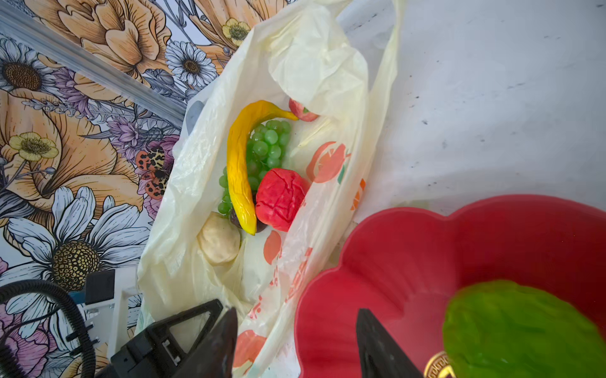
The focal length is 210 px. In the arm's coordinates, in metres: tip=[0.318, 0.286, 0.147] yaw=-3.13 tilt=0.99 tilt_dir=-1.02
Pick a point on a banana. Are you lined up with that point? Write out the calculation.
Banana: pixel (240, 170)
Going straight down, the gripper lands at: (381, 298)
Gap right in the picture ≈ -0.133 m
Gap up in the picture ≈ 0.135 m
Picture right, in the arm's axes = (cos(yaw), sin(yaw)) = (cos(-3.13), sin(-3.13)) = (-1.000, -0.012)
Picture up, in the arm's axes = (-sin(yaw), cos(yaw)) = (0.012, -1.000)
Move = gap right * picture right + gap up * picture up = -0.133 * (-1.000, -0.012) + 0.135 * (0.012, -1.000) = (0.135, -0.133) m
New position = tip + move = (0.318, 0.286) + (0.135, -0.133) = (0.453, 0.153) m
Length of the move = sqrt(0.135^2 + (-0.133)^2) = 0.190 m
Lined up (within 0.02 m)? 0.190 >= 0.02, so no
